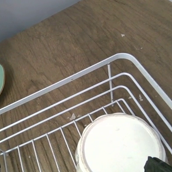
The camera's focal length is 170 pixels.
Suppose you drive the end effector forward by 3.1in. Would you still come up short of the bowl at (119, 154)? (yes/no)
Yes
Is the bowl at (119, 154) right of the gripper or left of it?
Right
